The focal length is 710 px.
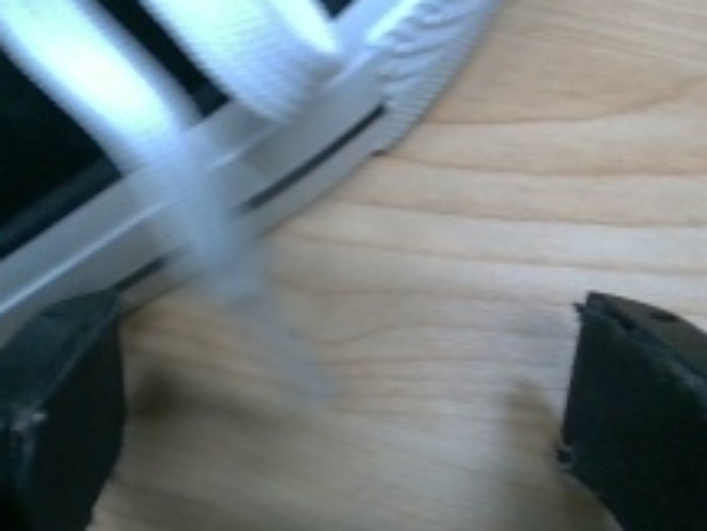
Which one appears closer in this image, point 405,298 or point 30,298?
point 30,298

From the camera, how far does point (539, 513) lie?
104 mm

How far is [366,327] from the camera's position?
11.5 centimetres

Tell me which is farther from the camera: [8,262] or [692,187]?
[692,187]

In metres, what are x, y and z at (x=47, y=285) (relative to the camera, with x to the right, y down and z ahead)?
(-0.041, 0.003, 0.090)

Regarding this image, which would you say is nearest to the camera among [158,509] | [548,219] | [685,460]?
[685,460]

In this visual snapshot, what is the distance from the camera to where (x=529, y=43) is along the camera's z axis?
15.0 centimetres

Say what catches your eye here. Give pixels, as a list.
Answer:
- white lace (158, 99)

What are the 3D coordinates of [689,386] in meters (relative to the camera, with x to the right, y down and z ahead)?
(0.033, 0.012, 0.074)

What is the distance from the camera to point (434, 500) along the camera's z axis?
0.339ft

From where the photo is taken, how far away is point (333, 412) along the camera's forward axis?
0.354 feet

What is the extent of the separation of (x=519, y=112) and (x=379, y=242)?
0.134 feet

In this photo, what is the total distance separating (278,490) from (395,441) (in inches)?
0.75

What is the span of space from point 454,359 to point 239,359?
0.034 metres

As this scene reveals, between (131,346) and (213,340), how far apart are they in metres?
0.013

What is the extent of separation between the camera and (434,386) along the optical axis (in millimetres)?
111

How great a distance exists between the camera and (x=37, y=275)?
91 millimetres

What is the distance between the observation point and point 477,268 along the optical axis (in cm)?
12.2
